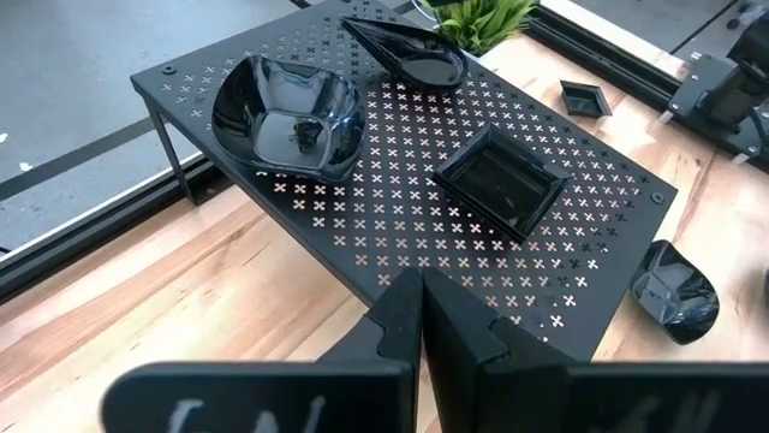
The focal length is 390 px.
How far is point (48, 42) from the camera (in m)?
1.663
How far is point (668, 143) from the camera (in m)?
0.527
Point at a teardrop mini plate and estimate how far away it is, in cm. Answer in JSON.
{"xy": [415, 53], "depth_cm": 28.7}
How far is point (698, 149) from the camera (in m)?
0.531
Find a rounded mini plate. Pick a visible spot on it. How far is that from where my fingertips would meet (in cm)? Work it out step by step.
Where the fingertips would meet: at (423, 288), depth ≈ 11.0 cm
Rounded mini plate: at (290, 112), depth ≈ 24.8 cm
Forward = object depth - fingertip depth = 24.8 - 11.0 = 13.8 cm
Right of the fingertips ≈ -7.2 cm
Down from the fingertips ≈ -8.8 cm
Total distance = sqrt(forward^2 + right^2 + down^2) = sqrt(13.8^2 + (-7.2)^2 + (-8.8)^2) = 17.9 cm
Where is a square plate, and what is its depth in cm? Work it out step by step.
Location: (495, 176)
Edge pixels: (460, 150), (546, 210)
Apparent span = sqrt((546 - 460)^2 + (210 - 150)^2) = 105 px
Physical span ≈ 6.1 cm
Distance = focal length * physical span / apparent span = 390 * 6.1 / 105 = 22.7 cm
